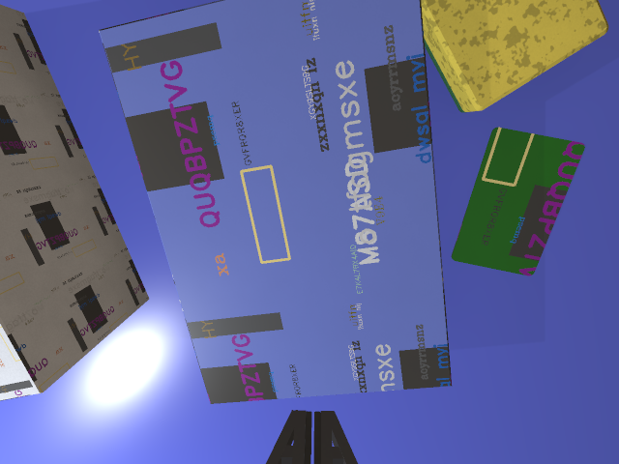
Query: I'd like the distance from the camera to the spot at (x=66, y=109). A rough figure will do.
Result: I'd estimate 0.23 m.
Query: Who's farther from the camera here, the card @ (x=515, y=200) or the box @ (x=292, y=190)?
Result: That's the card.
Query: Measure the straight-line distance from the card @ (x=515, y=200) to the box @ (x=292, y=190). A rough figure will do.
Result: About 0.14 m apart.
Query: Work out how much farther the spot at (x=606, y=403) lies from the camera than the spot at (x=479, y=93) does. A rough figure will do.
Result: Around 0.08 m deeper.
Query: Camera-to-spot at (x=560, y=68) range? A rough figure will do.
Result: That's 0.20 m.
Query: Need the closer of the spot at (x=507, y=428) and the spot at (x=61, y=211) to the camera.
Result: That's the spot at (x=61, y=211).
